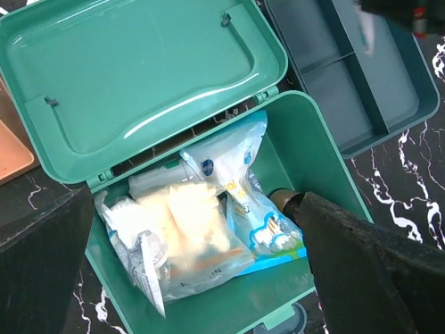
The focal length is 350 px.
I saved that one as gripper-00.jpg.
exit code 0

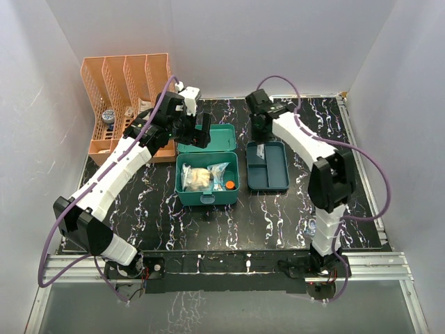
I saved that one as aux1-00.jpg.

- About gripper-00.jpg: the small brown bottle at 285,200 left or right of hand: right
